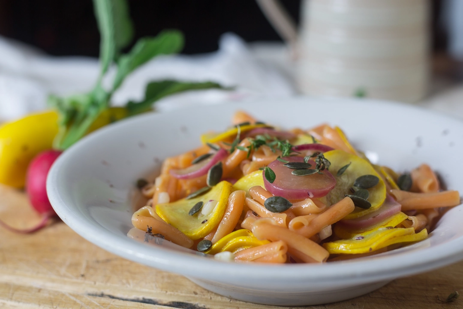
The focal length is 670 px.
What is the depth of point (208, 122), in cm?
42.7
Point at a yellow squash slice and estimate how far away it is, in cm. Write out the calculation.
Location: (375, 240)
Endpoints: (326, 249), (427, 231)
Apparent size = sqrt((427 - 326)^2 + (249 - 231)^2) = 103 px
Real size ≈ 4.4 cm
Distance from the camera = focal length * real size / apparent size = 670 * 4.4 / 103 = 28.6 cm
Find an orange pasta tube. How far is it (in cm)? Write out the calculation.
Location: (291, 240)
Endpoints: (254, 223), (327, 258)
Apparent size = sqrt((327 - 254)^2 + (258 - 223)^2) = 81 px
Real size ≈ 3.4 cm
Distance from the camera = focal length * real size / apparent size = 670 * 3.4 / 81 = 28.1 cm
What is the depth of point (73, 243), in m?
0.373
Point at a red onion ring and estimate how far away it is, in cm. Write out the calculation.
Location: (373, 216)
Endpoints: (343, 227), (399, 204)
Apparent size = sqrt((399 - 343)^2 + (227 - 204)^2) = 61 px
Real size ≈ 2.8 cm
Distance from the camera = focal length * real size / apparent size = 670 * 2.8 / 61 = 30.8 cm
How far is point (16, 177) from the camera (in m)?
0.442
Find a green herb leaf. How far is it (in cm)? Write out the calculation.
Location: (165, 91)
Endpoints: (126, 105), (218, 83)
Apparent size = sqrt((218 - 126)^2 + (105 - 83)^2) = 95 px
Real size ≈ 6.6 cm
Distance from the camera = focal length * real size / apparent size = 670 * 6.6 / 95 = 46.5 cm
